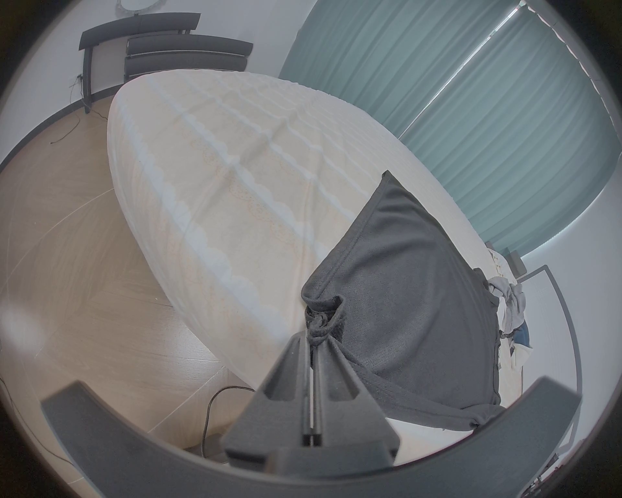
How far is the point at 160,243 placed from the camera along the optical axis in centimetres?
11.5

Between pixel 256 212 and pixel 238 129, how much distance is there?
145 millimetres

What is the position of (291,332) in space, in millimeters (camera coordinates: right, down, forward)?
(-13, 58, 110)

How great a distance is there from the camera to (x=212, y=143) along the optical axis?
156 millimetres

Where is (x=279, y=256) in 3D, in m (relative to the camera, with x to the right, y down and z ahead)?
(-0.024, 0.005, 0.134)

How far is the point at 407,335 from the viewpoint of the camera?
0.142m

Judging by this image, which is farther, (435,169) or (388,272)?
(435,169)

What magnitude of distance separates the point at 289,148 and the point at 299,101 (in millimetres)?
315

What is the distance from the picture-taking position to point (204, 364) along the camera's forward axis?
35.5cm

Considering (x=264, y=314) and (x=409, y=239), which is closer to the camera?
(x=264, y=314)

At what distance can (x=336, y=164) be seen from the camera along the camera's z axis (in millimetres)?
257

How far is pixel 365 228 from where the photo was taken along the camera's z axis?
7.66 inches

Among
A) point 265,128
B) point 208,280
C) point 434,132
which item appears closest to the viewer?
point 208,280

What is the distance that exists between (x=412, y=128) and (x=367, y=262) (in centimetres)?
164.9

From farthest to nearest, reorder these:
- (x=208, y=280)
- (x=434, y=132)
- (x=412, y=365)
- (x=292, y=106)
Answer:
1. (x=434, y=132)
2. (x=292, y=106)
3. (x=412, y=365)
4. (x=208, y=280)

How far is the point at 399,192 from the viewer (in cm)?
30.7

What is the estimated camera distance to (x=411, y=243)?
22.7 cm

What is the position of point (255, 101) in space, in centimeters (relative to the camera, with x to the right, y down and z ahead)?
(-11.0, -29.5, 26.0)

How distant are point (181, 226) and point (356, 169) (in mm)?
292

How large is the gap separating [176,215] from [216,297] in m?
0.076

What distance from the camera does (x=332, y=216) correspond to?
18.6cm

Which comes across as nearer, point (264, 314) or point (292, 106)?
point (264, 314)

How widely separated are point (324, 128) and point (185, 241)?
1.232ft
